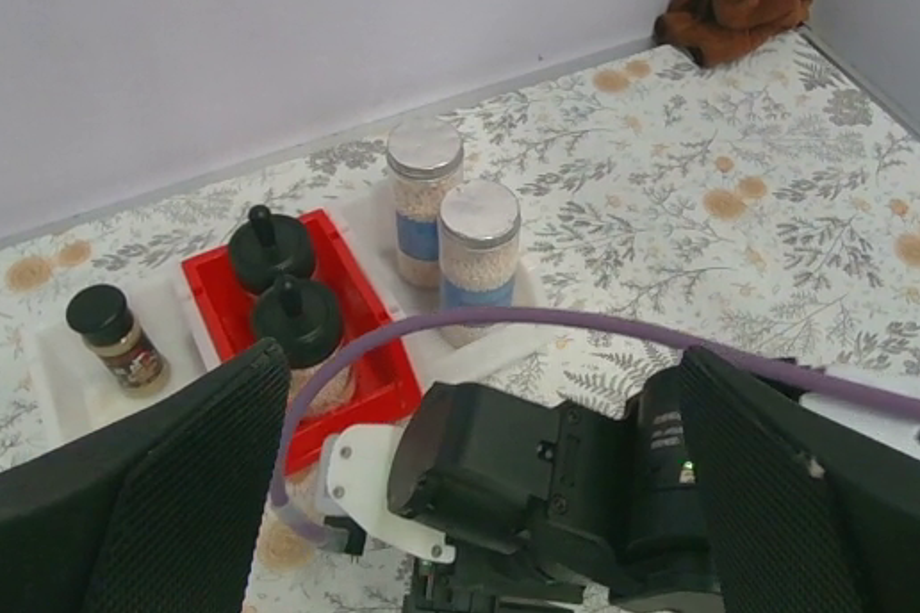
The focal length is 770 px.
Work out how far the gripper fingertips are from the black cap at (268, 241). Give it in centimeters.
43.9 cm.
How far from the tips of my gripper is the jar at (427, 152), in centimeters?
43.4 cm.
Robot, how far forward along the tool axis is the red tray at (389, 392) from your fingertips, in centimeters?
20.9 cm.
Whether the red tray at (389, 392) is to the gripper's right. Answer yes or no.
No.
